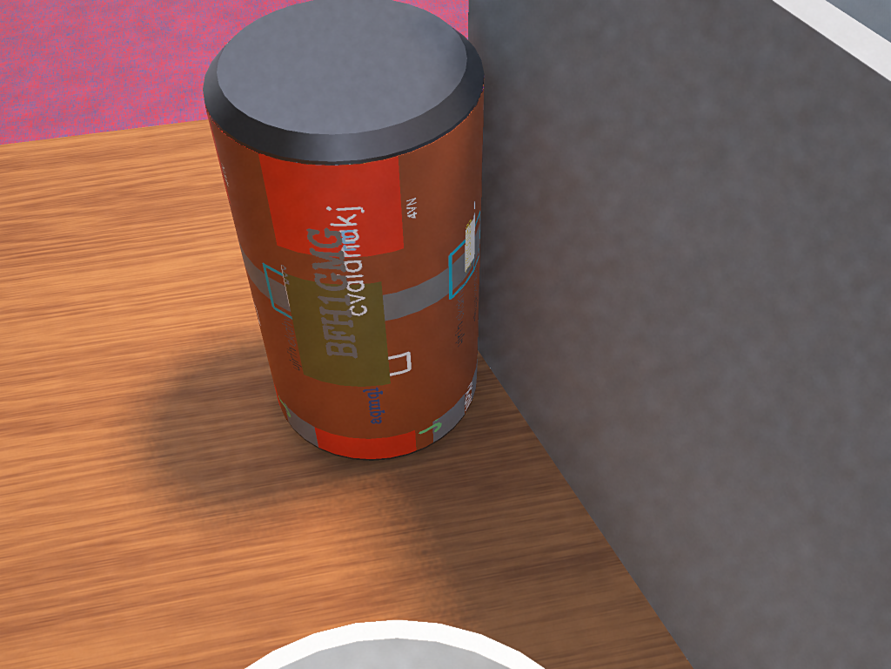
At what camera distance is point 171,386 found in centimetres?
30.1

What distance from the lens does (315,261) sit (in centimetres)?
21.4

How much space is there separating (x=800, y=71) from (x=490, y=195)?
0.421 ft

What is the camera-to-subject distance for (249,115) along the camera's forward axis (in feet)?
0.640

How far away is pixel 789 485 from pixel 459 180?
3.90 inches

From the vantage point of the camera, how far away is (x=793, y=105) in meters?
0.134

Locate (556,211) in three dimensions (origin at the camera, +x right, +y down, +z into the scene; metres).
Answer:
(0.027, -0.030, 0.219)

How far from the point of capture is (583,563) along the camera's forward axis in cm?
25.7

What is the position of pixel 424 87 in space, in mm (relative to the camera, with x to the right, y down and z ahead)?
(-5, -55, 201)

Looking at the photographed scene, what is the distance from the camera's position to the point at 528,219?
0.772 ft

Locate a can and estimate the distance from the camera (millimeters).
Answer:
(358, 215), 202 millimeters

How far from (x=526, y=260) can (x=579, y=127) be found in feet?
0.186

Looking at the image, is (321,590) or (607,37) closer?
(607,37)

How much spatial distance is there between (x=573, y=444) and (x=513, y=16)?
120 mm

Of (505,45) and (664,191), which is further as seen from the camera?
(505,45)

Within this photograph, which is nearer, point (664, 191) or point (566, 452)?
point (664, 191)

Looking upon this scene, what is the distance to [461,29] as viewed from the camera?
2.070m

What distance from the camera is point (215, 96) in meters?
0.203
